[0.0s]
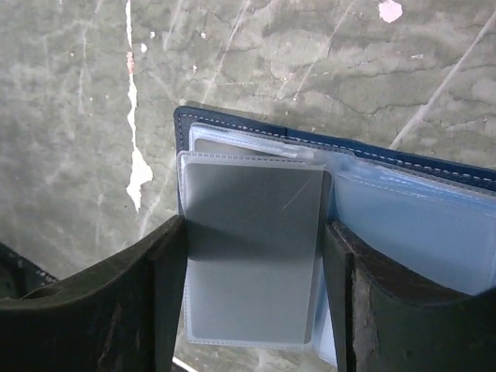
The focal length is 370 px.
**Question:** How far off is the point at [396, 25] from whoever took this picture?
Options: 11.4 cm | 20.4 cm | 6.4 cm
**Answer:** 11.4 cm

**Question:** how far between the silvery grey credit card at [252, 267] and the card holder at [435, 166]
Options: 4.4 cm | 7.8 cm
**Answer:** 7.8 cm

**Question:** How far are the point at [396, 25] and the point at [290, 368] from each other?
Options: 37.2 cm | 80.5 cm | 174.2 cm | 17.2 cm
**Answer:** 17.2 cm

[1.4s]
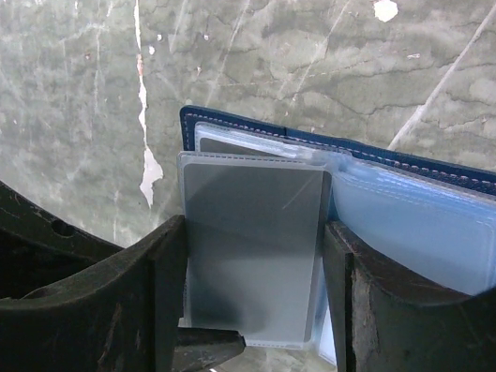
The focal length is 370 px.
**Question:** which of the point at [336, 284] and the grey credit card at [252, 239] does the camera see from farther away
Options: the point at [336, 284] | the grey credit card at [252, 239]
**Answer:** the grey credit card at [252, 239]

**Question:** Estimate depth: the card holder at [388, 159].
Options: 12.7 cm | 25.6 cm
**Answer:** 12.7 cm

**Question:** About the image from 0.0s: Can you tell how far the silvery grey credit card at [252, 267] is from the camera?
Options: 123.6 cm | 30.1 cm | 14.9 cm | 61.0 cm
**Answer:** 14.9 cm

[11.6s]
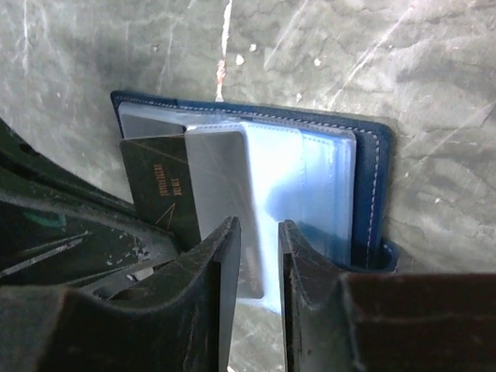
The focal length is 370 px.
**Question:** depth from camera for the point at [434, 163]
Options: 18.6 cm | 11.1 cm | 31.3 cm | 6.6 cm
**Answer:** 11.1 cm

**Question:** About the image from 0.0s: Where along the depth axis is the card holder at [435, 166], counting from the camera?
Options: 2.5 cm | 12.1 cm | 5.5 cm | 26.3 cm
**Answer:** 12.1 cm

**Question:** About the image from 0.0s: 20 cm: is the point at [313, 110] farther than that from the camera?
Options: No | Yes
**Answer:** No

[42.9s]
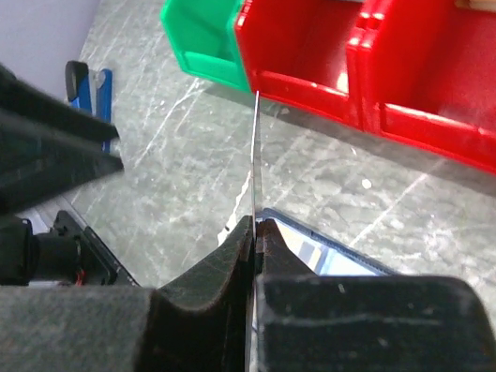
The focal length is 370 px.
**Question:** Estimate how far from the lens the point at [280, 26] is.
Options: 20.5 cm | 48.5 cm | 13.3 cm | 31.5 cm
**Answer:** 31.5 cm

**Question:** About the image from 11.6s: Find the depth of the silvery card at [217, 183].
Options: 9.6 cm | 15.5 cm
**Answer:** 15.5 cm

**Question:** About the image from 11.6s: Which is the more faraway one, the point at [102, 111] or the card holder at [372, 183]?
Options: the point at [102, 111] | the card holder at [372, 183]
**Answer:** the point at [102, 111]

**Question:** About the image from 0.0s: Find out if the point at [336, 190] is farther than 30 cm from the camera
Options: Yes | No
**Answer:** No

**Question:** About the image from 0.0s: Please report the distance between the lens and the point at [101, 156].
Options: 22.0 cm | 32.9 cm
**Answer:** 22.0 cm

